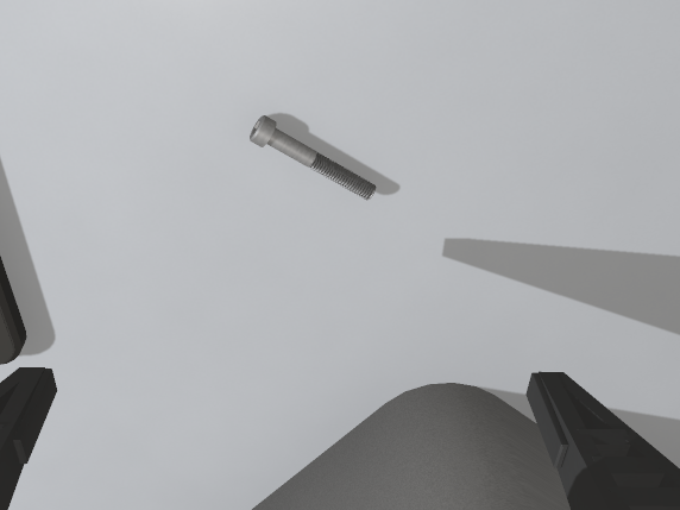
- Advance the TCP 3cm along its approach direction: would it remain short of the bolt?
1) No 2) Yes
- 2
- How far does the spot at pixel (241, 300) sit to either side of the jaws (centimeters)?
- 1.7cm left
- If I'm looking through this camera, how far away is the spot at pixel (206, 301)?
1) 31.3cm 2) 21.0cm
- 2
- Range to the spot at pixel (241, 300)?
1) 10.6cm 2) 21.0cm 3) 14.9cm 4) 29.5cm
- 2
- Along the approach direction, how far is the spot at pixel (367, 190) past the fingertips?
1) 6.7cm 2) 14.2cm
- 1
